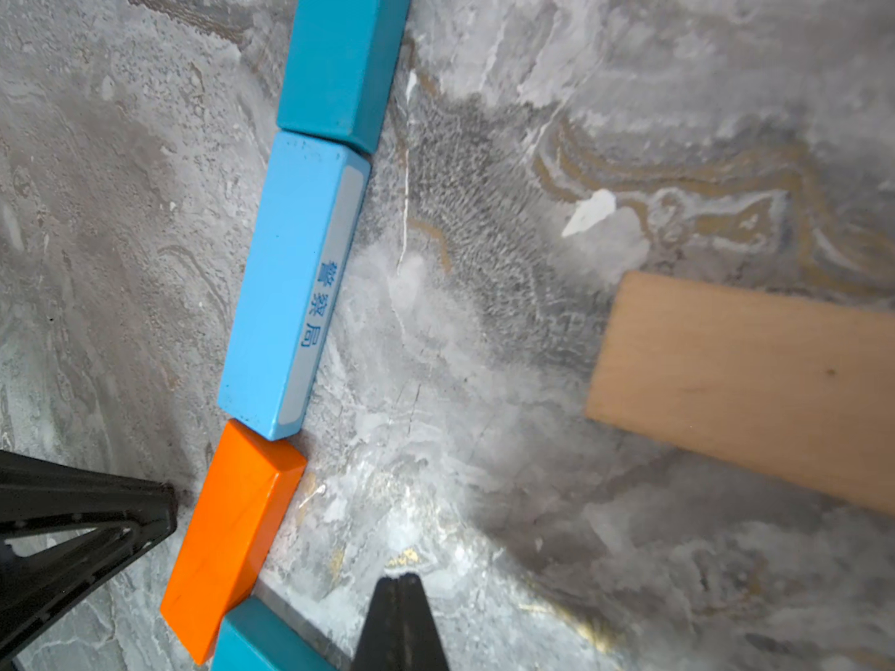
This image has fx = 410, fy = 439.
Q1. Determine the physical width of the orange block located at column 254, row 475. (Unit: centimeters)
A1. 3.1

Q2. Of the teal block located at column 344, row 44 and the orange block located at column 254, row 475, which one is farther from the camera?
A2. orange block

Q3. Estimate how far the orange block located at column 254, row 475 lies from the teal block located at column 344, row 44 in the physical scene. (Unit: centimeters)
A3. 12.3

